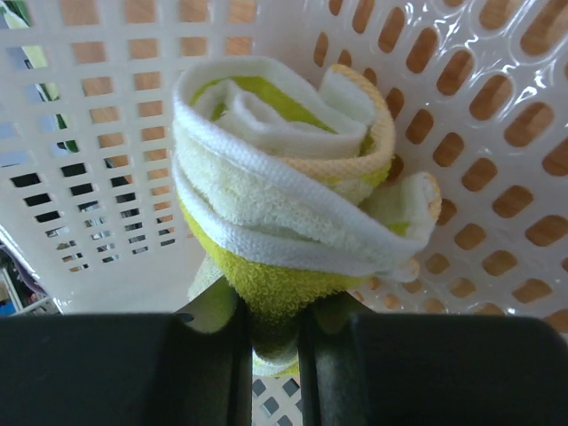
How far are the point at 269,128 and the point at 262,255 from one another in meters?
0.03

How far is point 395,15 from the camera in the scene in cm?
8.9

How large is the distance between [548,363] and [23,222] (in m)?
0.15

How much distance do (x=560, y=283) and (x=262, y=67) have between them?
9.7 centimetres

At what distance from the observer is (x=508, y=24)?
72 millimetres

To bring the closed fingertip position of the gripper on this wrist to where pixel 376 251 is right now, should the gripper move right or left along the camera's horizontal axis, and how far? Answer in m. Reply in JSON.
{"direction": "right", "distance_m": 0.023}

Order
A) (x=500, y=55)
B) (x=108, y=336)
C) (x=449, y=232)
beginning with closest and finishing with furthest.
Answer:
(x=108, y=336)
(x=500, y=55)
(x=449, y=232)

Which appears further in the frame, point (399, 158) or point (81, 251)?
point (81, 251)

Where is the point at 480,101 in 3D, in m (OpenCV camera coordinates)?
(0.049, -0.027, 0.082)

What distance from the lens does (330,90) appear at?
95 mm

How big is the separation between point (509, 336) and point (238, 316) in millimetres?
59

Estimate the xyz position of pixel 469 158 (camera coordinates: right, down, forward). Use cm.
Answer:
(5.0, -1.4, 9.1)

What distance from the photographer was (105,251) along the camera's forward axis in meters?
0.15

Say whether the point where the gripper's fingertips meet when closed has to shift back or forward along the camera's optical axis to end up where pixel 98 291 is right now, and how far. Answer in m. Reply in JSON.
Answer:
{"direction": "forward", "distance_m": 0.020}

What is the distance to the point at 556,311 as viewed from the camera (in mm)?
90

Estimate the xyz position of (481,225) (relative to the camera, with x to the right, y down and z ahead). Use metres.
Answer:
(0.057, 0.004, 0.096)

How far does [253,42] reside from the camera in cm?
13.4

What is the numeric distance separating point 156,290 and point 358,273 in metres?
0.14

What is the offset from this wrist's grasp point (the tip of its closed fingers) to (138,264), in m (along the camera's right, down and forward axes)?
(-0.070, 0.006, 0.023)

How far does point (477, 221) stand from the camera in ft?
0.32

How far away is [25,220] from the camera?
127 millimetres

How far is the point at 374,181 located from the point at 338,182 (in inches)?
0.47

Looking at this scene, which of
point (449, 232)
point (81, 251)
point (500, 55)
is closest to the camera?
point (500, 55)

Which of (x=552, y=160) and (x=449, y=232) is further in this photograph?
(x=449, y=232)

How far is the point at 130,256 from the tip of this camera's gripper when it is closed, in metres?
0.07

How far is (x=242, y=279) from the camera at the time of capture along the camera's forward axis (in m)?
0.08

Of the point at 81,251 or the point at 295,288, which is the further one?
the point at 81,251
